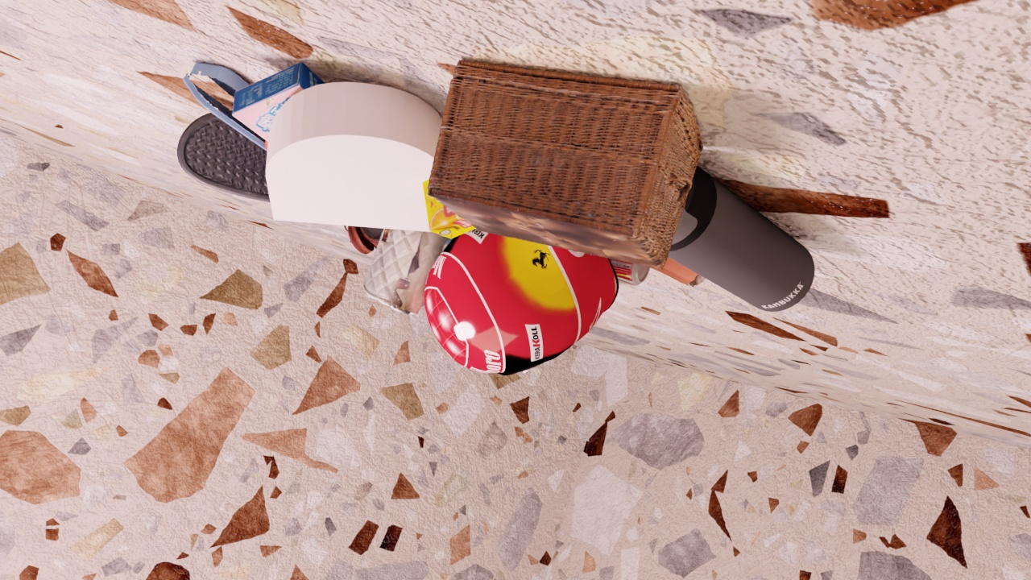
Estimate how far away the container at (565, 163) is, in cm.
59.3
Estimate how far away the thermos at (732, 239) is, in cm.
71.8
